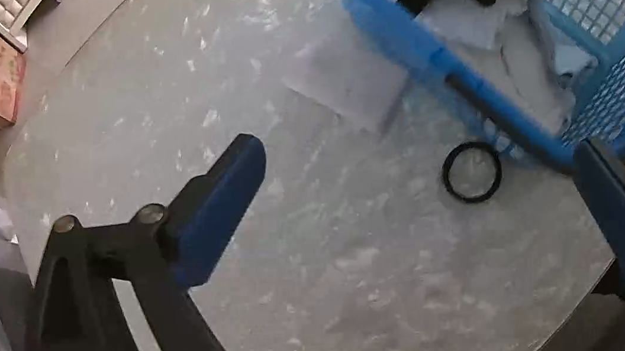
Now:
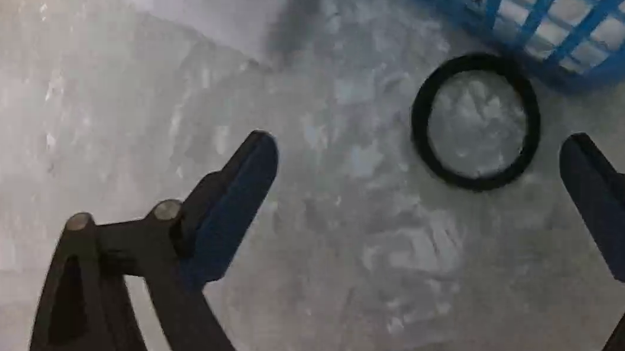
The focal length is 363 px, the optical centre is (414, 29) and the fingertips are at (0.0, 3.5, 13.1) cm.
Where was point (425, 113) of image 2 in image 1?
[449, 165]
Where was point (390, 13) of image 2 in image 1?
[437, 117]
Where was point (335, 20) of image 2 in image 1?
[410, 116]
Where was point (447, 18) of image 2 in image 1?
[464, 123]
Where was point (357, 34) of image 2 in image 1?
[419, 124]
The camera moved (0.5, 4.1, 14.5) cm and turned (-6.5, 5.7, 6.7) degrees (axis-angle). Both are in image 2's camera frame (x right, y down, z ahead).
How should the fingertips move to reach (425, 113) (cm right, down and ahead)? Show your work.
In image 1: (449, 165)
Lens distortion: small
Without the rotation = (449, 165) rotated by (6.5, -5.7, -6.7) degrees = (425, 116)
Parallax in y = 116 - 113 = 3 px, too small to triangulate
Depth by eye: about 12.4 cm
Right of the camera = (x - centre x) * depth / focal length = (425 - 414) * 12.4 / 363 = 0.4 cm
Down from the camera = (y - centre y) * depth / focal length = (113 - 29) * 12.4 / 363 = 2.9 cm
From the fingertips = (right, down, depth) - fingertips = (0.4, 2.9, 12.4) - (0.0, 3.5, 13.1) = (0.4, -0.6, -0.7) cm
Between the fingers? yes
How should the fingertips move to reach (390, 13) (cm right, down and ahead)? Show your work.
In image 1: (437, 117)
Lens distortion: small
Without the rotation = (437, 117) rotated by (6.5, -5.7, -6.7) degrees = (408, 73)
Parallax in y = 73 - 13 = 60 px
Pixels from centre = 73 - 29 = 44 px
Depth = (focal length * move down - pixels from centre * move ahead) / parallax = (363 * 4.1 - 44 * 14.5) / 60 = (1488.3 - 638) / 60 = 850.3 / 60 = 14.2 cm
Right of the camera = (x - centre x) * depth / focal length = (390 - 414) * 14.2 / 363 = -0.9 cm
Down from the camera = (y - centre y) * depth / focal length = (13 - 29) * 14.2 / 363 = -0.6 cm
From the fingertips = (right, down, depth) - fingertips = (-0.9, -0.6, 14.2) - (0.0, 3.5, 13.1) = (-0.9, -4.1, 1.1) cm
Between the fingers? no
